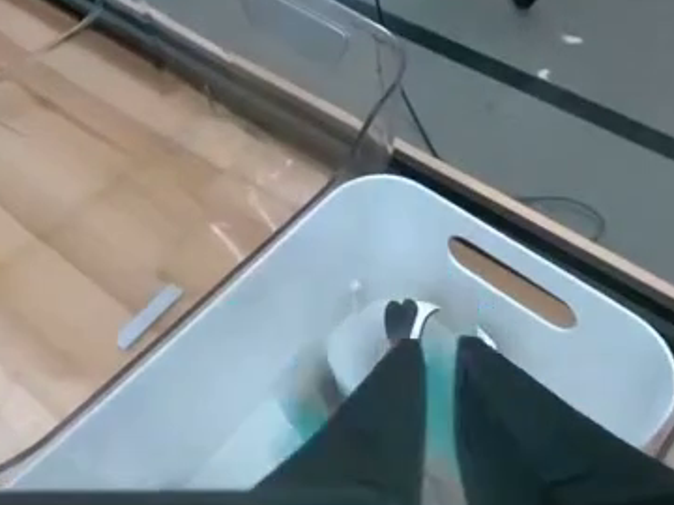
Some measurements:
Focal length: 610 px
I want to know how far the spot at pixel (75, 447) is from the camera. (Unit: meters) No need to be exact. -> About 0.20 m from the camera.
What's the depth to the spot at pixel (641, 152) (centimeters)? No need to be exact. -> Somewhere near 144 cm.
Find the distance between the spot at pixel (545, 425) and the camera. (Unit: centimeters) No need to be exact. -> Its depth is about 7 cm.
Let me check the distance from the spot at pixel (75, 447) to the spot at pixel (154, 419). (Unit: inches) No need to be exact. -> Estimated: 1 in.
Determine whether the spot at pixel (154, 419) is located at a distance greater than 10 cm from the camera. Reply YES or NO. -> YES.
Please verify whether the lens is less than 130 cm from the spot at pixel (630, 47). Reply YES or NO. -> NO.
